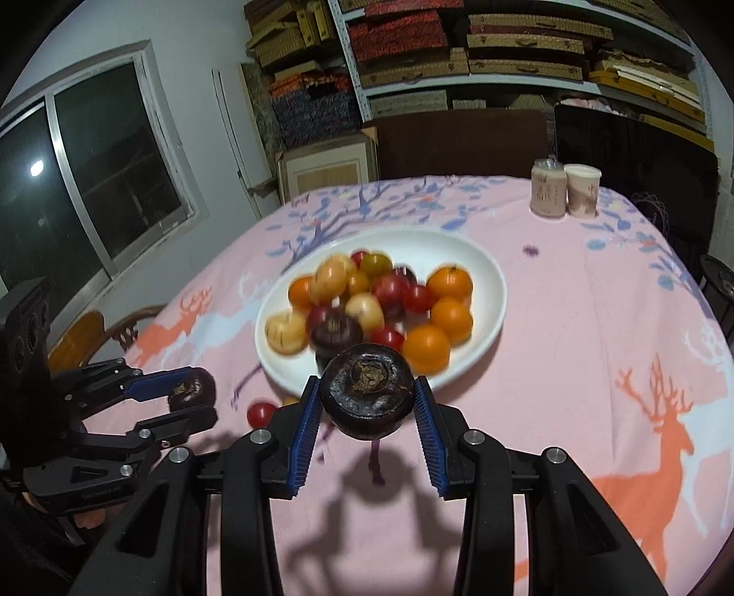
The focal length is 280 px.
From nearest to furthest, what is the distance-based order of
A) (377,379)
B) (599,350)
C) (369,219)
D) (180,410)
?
(377,379) → (180,410) → (599,350) → (369,219)

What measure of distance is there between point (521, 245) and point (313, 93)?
1629mm

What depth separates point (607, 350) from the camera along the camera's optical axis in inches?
7.39

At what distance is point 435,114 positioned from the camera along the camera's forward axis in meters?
1.049

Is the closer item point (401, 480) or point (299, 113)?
point (401, 480)

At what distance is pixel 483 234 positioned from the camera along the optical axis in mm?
382

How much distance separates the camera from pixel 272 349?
263mm

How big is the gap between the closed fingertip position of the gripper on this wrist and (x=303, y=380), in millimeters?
129

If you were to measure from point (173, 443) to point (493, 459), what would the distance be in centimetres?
15.9

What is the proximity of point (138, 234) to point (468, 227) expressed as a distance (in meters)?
1.488

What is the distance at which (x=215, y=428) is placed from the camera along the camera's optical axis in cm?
22.8

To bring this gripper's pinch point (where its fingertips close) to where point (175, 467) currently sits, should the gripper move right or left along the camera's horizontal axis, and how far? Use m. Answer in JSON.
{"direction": "left", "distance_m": 0.056}

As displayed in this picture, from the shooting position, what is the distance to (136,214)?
1011 millimetres

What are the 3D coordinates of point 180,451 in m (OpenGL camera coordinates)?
(-0.057, -0.042, -0.064)

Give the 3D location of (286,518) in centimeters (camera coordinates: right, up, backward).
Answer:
(-6.0, -14.8, -15.8)

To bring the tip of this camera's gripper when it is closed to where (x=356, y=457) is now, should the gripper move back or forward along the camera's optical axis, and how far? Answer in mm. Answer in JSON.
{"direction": "forward", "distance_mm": 60}

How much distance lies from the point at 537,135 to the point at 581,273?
108.0 cm

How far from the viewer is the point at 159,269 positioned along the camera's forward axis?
41.88 inches

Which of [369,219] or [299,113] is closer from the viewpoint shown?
[369,219]

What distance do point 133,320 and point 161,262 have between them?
545 millimetres

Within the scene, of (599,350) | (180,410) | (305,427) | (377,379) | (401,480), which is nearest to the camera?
(305,427)

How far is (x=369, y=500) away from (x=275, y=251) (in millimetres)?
438

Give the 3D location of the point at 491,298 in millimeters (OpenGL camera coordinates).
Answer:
(114, 14, -246)

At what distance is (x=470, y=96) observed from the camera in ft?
3.193

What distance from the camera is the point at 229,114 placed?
1144 mm

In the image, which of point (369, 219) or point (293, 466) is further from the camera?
point (369, 219)

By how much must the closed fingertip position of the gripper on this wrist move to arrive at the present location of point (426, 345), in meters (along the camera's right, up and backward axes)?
(0.042, 0.012, -0.077)
